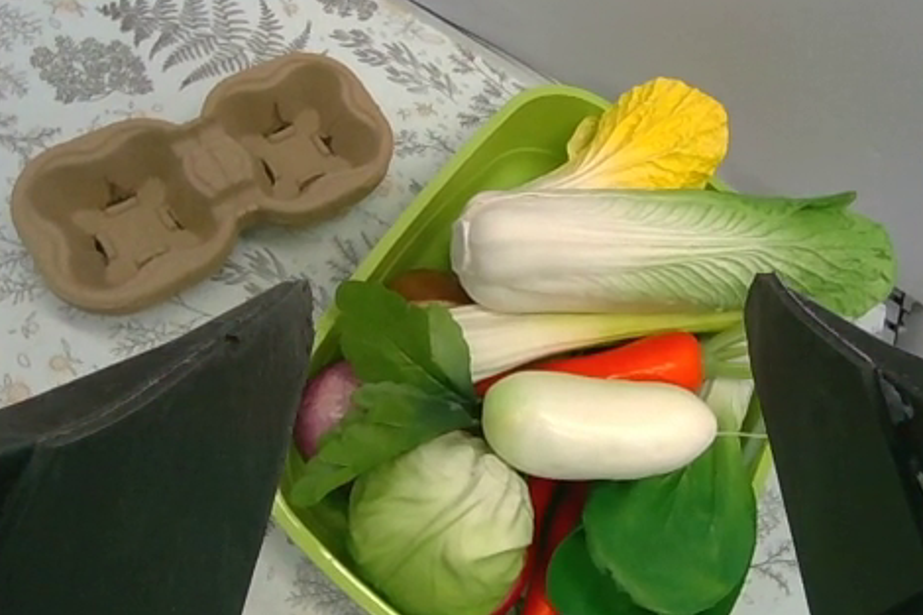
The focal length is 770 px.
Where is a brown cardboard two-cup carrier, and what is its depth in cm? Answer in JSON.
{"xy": [132, 211], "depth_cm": 47.2}
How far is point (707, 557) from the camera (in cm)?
40.4
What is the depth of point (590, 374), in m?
0.46
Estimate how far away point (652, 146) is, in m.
0.52
